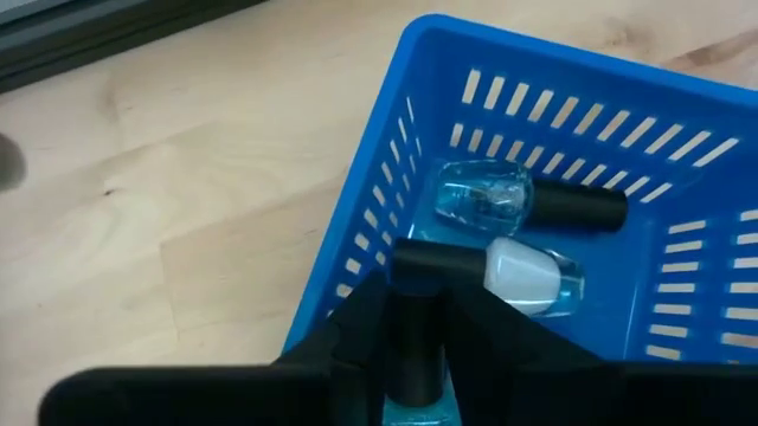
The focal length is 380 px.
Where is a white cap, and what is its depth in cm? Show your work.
Pixel: (530, 275)
Edges: (486, 251), (557, 298)
Apparent size = sqrt((557 - 486)^2 + (298 - 251)^2) = 85 px
Real size ≈ 2.8 cm
Distance = focal length * real size / apparent size = 380 * 2.8 / 85 = 12.5 cm
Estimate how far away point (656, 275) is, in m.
0.134
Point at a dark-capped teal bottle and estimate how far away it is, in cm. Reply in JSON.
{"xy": [417, 378], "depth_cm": 9.5}
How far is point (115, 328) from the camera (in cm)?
14.5
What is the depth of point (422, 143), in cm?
13.4
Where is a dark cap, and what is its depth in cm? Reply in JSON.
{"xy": [578, 206], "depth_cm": 13.2}
